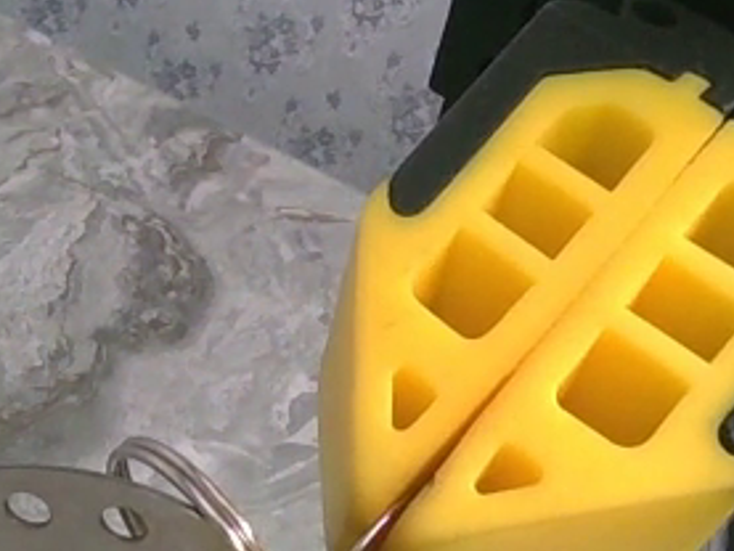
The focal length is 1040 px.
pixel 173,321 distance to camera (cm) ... 52.0
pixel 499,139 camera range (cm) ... 12.1
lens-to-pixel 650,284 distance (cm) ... 11.4
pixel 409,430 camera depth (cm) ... 10.6
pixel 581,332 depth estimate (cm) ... 10.9
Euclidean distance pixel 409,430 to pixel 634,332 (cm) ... 2.5
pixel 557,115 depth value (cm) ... 12.2
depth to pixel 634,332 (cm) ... 10.9
